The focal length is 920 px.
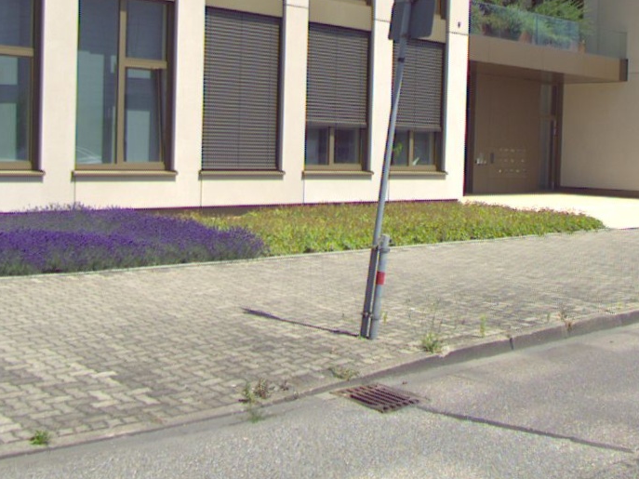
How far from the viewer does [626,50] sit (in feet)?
106

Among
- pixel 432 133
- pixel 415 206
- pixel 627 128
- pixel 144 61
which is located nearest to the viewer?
pixel 144 61

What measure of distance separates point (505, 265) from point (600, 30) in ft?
72.9

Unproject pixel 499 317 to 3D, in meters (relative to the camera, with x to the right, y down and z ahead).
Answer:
(1.67, 0.70, 8.97)

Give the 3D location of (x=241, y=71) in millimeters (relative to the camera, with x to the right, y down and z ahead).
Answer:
(-1518, -3114, 17537)

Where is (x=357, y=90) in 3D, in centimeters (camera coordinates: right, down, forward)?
(81, -311, 2005)

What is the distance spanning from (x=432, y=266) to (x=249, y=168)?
21.4 ft

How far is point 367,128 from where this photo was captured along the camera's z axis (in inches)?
803

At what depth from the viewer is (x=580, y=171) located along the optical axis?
33966 millimetres

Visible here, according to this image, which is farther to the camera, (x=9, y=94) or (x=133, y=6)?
(x=133, y=6)

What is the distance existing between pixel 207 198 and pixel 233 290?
24.1ft

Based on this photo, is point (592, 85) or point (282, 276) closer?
point (282, 276)

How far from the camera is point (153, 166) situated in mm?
16376

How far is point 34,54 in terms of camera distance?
1448 cm

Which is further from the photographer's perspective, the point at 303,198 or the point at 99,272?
the point at 303,198

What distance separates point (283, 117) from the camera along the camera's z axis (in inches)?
723

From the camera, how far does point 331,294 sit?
9.97 meters

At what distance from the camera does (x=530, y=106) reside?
3224cm

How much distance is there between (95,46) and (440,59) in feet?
30.6

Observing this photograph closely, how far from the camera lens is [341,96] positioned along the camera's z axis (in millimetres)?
19657

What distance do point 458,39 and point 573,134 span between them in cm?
1325

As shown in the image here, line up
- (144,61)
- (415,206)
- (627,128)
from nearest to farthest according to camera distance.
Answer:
(144,61)
(415,206)
(627,128)

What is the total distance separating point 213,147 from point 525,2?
21.1 metres
